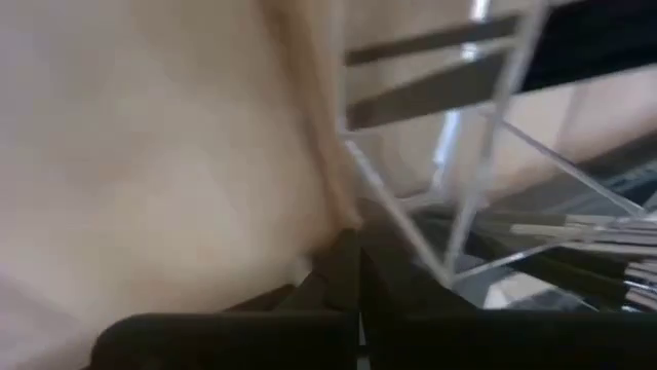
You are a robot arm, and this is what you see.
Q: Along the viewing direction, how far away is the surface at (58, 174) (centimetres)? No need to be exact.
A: It's about 12 cm away.
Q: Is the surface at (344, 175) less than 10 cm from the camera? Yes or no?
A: no
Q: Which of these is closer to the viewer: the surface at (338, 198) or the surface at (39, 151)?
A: The surface at (39, 151) is closer to the camera.
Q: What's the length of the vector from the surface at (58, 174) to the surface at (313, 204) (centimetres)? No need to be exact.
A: Somewhere around 10 cm.
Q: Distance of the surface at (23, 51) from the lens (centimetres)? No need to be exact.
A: About 9 cm from the camera.
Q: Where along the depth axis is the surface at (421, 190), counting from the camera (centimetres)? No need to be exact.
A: Somewhere near 19 cm.
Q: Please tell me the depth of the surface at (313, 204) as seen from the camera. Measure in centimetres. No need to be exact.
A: Close to 16 cm.
